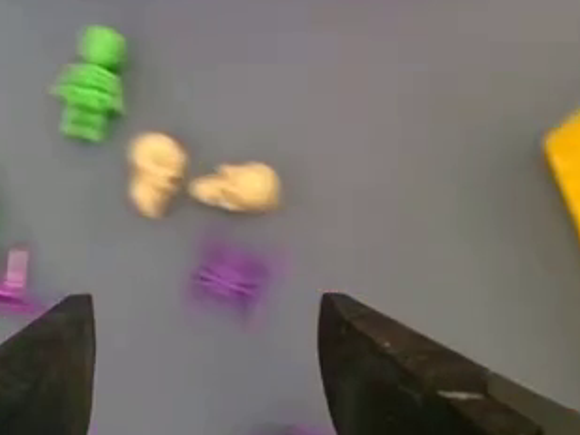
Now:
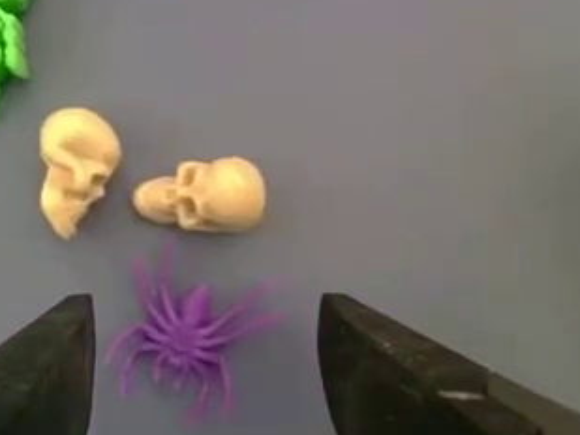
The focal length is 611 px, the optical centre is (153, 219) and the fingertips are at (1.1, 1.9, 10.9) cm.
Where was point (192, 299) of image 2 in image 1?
[233, 255]
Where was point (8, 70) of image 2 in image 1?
[112, 109]
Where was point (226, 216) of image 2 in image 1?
[252, 202]
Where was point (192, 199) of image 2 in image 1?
[229, 190]
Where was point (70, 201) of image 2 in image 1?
[155, 194]
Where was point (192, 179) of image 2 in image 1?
[227, 177]
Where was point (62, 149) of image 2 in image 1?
[149, 160]
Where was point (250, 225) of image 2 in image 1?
[270, 208]
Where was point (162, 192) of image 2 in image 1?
[208, 185]
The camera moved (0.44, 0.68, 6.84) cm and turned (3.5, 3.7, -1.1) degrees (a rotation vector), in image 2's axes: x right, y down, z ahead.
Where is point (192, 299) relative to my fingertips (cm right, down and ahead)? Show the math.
In image 1: (233, 255)
Lens distortion: small
With the camera's turn undone = (233, 255) rotated by (-3.5, -3.7, 1.1) degrees = (192, 293)
Shift in y = 293 − 299 = -6 px, too small to triangulate
Depth ≈ 11.9 cm
Right of the camera = (x − centre x) × depth ÷ focal length = (192 − 153) × 11.9 ÷ 611 = 0.8 cm
Down from the camera = (y − centre y) × depth ÷ focal length = (299 − 219) × 11.9 ÷ 611 = 1.6 cm
Offset = (right, down, depth) − fingertips = (0.8, 1.6, 11.9) − (1.1, 1.9, 10.9) = (-0.3, -0.3, 1.0) cm
Would the fingertips close on that exact spot? maybe
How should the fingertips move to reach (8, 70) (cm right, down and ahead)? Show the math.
In image 1: (112, 109)
Lens distortion: small
With the camera's turn undone = (112, 109) rotated by (-3.5, -3.7, 1.1) degrees = (74, 145)
Shift in y = 145 − 70 = 75 px
Pixels from centre = 145 − 219 = -74 px
Depth = (focal length × move down − pixels from centre × move ahead) ÷ shift = (611 × 0.68 − (-74) × 6.84) ÷ 75 = (415.48 − (-506.16)) ÷ 75 = 921.64 ÷ 75 = 12.3 cm
Right of the camera = (x − centre x) × depth ÷ focal length = (8 − 153) × 12.3 ÷ 611 = -2.9 cm
Down from the camera = (y − centre y) × depth ÷ focal length = (70 − 219) × 12.3 ÷ 611 = -3.0 cm
Offset = (right, down, depth) − fingertips = (-2.9, -3.0, 12.3) − (1.1, 1.9, 10.9) = (-4.0, -4.9, 1.4) cm
Would the fingertips close on that exact spot? no
